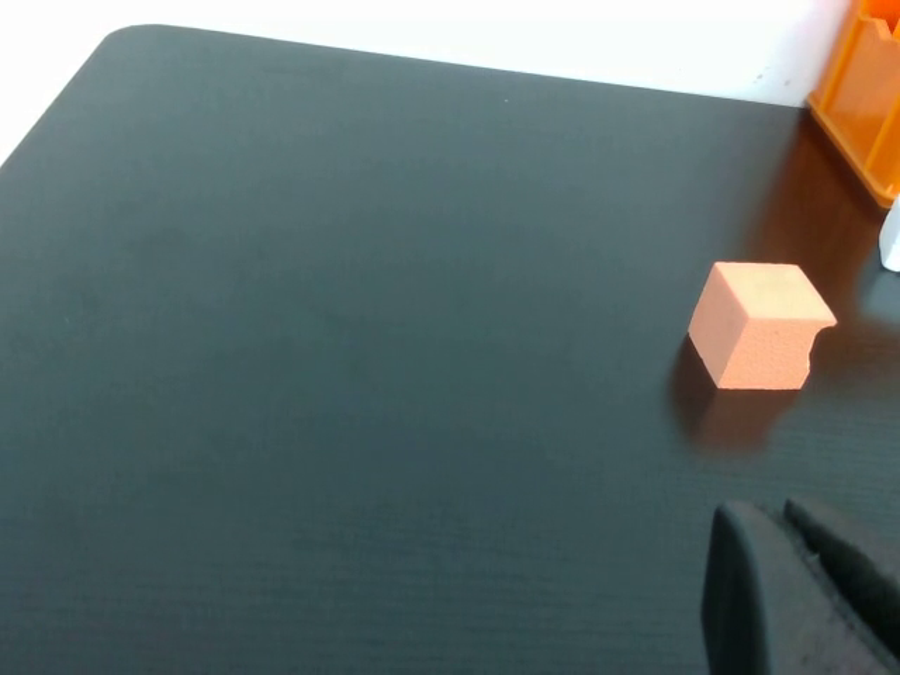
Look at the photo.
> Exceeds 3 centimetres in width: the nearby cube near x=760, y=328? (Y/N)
Y
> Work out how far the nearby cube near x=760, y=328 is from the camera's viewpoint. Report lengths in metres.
The camera is separated from the nearby cube near x=760, y=328 by 0.322 metres.
